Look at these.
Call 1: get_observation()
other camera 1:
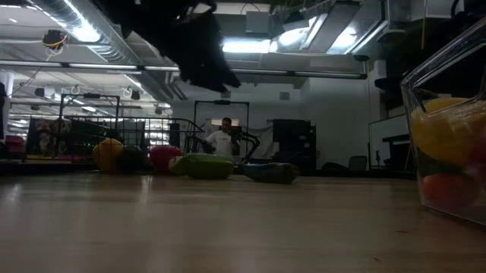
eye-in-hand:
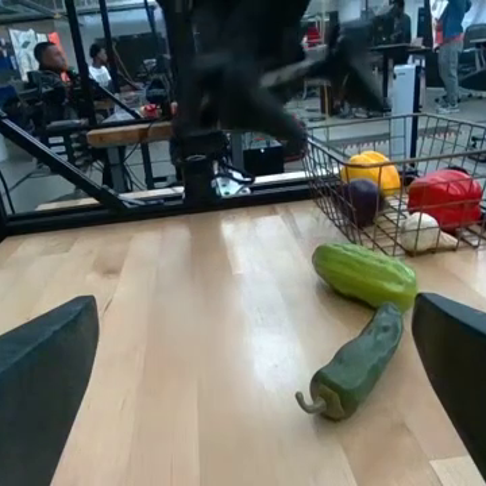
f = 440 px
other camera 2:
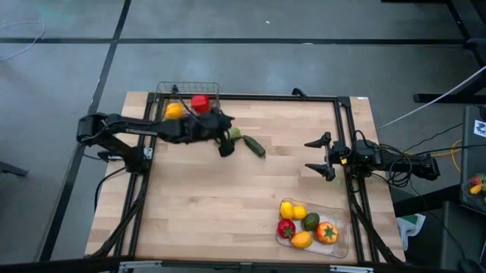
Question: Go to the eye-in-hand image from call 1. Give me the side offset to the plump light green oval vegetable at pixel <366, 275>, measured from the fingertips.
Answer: 14.0 centimetres right or so.

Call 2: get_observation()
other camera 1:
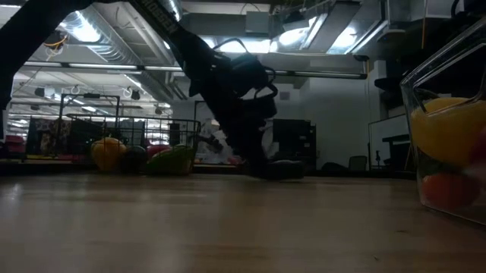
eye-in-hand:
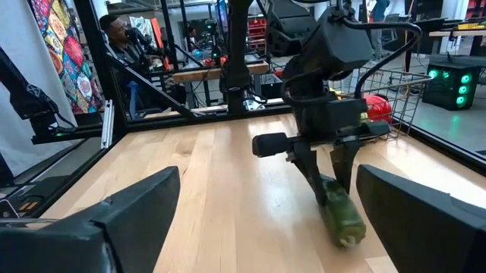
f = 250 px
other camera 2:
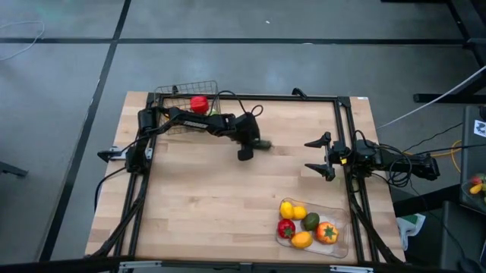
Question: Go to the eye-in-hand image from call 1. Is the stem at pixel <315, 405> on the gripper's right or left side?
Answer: That's right.

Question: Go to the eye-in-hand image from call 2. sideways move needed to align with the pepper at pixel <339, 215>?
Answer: Something like 10.3 centimetres right.

